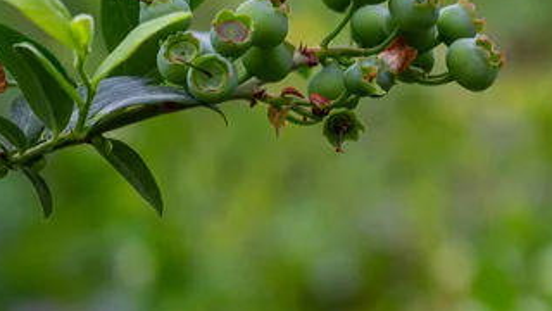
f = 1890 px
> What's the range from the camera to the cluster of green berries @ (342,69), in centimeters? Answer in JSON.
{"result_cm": 32.6}
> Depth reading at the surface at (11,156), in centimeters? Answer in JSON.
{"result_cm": 32.7}
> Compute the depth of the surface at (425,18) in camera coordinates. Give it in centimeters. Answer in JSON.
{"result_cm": 31.9}
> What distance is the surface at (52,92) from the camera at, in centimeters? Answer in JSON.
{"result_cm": 31.6}
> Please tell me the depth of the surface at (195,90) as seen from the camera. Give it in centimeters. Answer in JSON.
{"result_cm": 31.1}
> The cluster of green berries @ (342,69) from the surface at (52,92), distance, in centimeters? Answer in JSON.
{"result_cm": 5.0}
